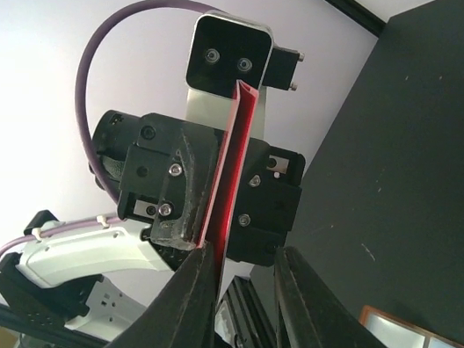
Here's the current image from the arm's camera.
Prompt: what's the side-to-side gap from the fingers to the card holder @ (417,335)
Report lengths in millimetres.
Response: right 189

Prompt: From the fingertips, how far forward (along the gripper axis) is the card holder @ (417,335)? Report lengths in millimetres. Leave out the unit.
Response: 172

